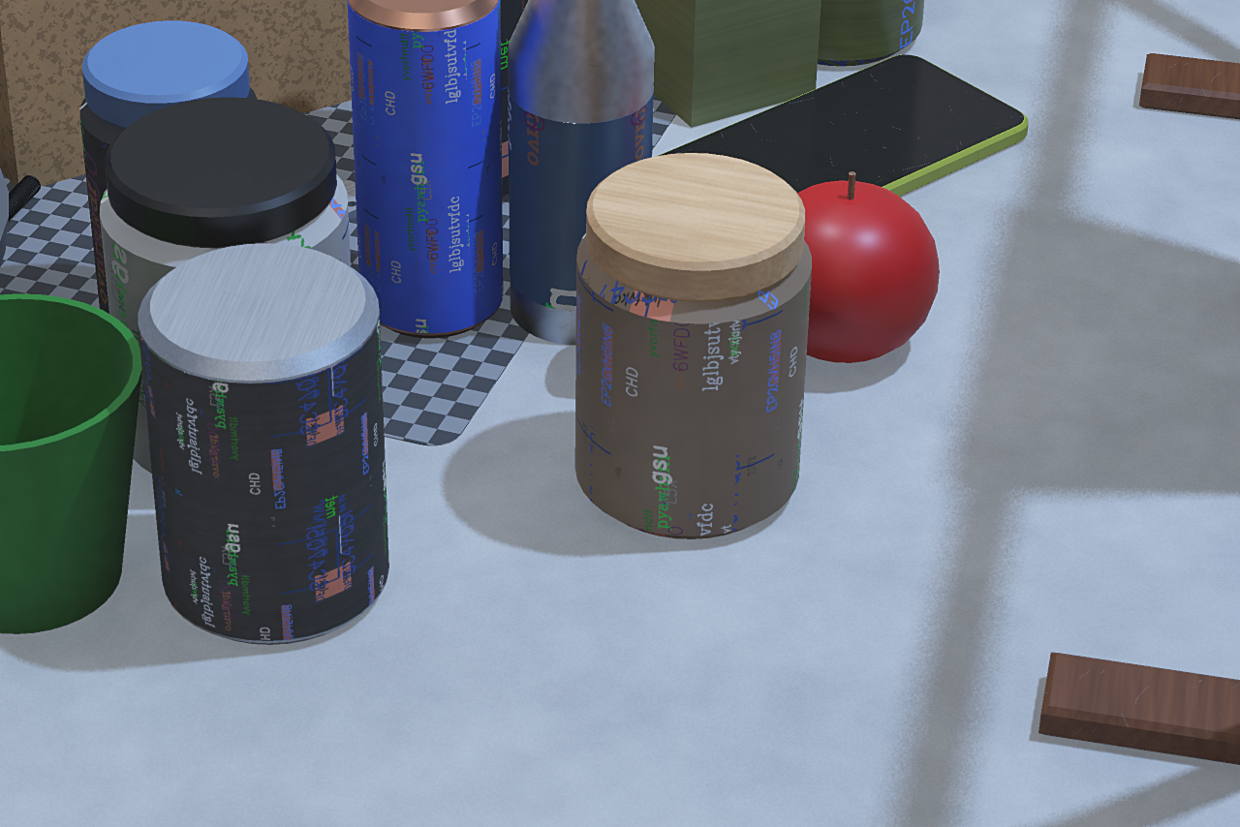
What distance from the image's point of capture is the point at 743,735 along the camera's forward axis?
93.3cm

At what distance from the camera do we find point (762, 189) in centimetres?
98.3

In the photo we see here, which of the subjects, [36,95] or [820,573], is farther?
[36,95]

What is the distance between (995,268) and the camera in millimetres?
1151

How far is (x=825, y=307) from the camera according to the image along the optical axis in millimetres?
1062

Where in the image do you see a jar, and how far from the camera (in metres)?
(691, 345), 0.959 metres

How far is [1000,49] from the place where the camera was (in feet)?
4.24

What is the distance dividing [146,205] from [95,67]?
97 mm

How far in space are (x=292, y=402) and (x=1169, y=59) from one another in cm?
50.5

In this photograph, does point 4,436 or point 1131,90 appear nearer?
point 4,436

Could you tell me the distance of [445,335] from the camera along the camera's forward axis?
3.621ft

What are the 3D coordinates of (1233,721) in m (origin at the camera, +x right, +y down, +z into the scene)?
(0.188, 0.094, 0.923)

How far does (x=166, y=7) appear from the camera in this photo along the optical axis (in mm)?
1177

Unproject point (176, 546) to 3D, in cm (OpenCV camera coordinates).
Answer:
(-14.0, 4.2, 95.2)

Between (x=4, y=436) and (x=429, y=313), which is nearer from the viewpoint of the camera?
(x=4, y=436)

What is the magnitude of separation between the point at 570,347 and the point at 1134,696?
0.890 feet

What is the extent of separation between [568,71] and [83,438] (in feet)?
0.74

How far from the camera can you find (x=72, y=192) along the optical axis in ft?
3.89
